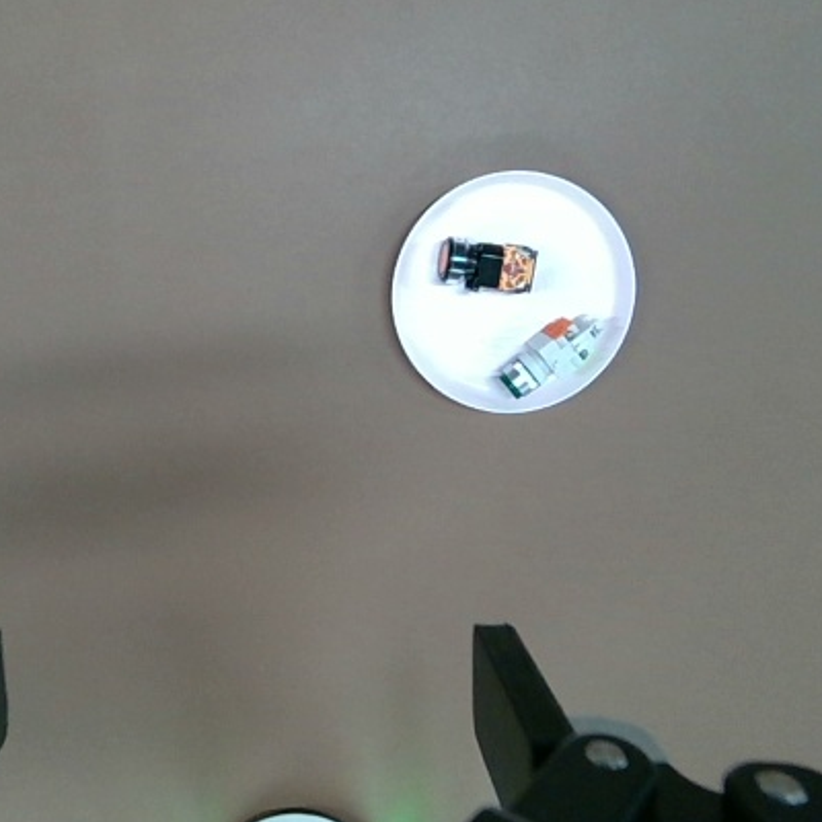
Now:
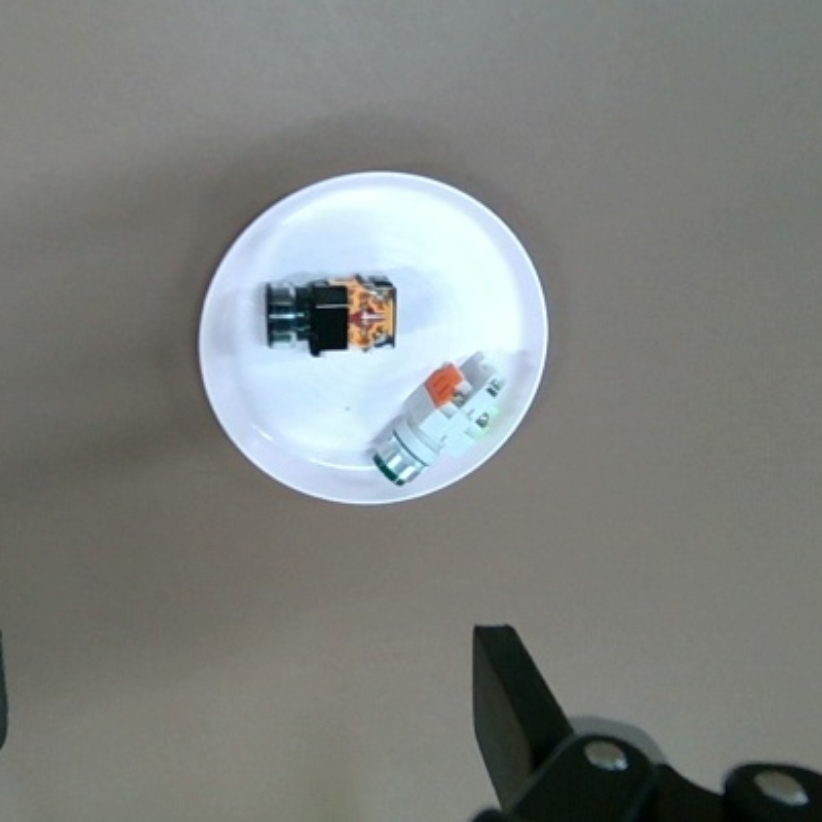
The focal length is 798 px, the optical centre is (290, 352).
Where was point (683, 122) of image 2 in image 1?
[740, 172]
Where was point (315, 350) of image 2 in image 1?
[475, 286]
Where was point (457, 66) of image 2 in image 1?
[594, 114]
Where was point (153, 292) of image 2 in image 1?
[366, 235]
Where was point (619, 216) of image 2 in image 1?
[691, 230]
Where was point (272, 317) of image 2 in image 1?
[451, 258]
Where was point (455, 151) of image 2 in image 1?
[585, 169]
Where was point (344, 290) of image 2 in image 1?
[501, 248]
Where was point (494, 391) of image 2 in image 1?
[594, 334]
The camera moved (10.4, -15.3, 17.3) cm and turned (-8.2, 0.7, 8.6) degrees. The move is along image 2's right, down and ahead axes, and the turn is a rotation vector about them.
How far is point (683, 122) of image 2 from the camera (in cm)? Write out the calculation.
Match in image 1: (740, 172)
Lens distortion: small
With the camera's turn undone = (740, 172) rotated by (8.2, -0.7, -8.6) degrees = (707, -20)
Parallax in y = -20 - 122 = -142 px
Pixels from centre = -20 - 352 = -372 px
Depth = (focal length * move down - pixels from centre * move ahead) / parallax = (798 * (-15.3) - (-372) * 17.3) / (-142) = (-12209.4 - (-6435.6)) / (-142) = -5773.8 / (-142) = 40.7 cm
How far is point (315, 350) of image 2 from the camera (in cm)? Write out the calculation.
Match in image 1: (475, 286)
Lens distortion: small
With the camera's turn undone = (475, 286) rotated by (8.2, -0.7, -8.6) degrees = (448, 142)
Parallax in y = 142 - 350 = -208 px
Pixels from centre = 142 - 352 = -210 px
Depth = (focal length * move down - pixels from centre * move ahead) / parallax = (798 * (-15.3) - (-210) * 17.3) / (-208) = (-12209.4 - (-3633)) / (-208) = -8576.4 / (-208) = 41.2 cm
